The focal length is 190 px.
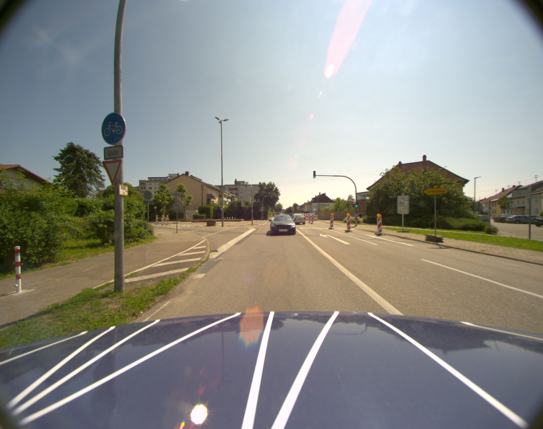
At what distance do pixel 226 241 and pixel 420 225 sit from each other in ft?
72.3

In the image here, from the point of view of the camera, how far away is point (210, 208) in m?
46.5

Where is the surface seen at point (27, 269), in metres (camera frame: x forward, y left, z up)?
(5.44, 6.98, -1.51)

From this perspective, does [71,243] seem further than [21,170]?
No

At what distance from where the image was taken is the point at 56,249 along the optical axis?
243 inches

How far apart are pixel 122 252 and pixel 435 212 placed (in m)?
36.8

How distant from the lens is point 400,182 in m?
27.1

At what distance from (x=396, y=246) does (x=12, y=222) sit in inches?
559

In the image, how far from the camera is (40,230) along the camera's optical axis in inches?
220

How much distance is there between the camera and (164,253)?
8308 millimetres

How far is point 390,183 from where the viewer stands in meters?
27.2

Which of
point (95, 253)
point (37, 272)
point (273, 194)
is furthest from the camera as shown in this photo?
point (273, 194)

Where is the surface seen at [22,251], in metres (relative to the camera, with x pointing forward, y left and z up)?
(5.18, 6.80, -0.93)

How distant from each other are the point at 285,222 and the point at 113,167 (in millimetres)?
12494

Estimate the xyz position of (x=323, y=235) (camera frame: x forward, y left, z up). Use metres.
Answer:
(14.32, -3.86, -1.40)

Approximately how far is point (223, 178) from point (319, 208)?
3539 centimetres

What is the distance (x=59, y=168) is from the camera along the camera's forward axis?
59.1 ft

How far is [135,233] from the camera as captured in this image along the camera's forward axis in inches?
384

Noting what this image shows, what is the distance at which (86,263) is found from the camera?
6622mm

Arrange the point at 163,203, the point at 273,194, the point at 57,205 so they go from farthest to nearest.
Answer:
the point at 273,194, the point at 163,203, the point at 57,205

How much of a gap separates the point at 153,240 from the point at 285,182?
36100 millimetres

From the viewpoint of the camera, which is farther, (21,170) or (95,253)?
(21,170)

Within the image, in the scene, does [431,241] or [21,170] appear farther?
[21,170]
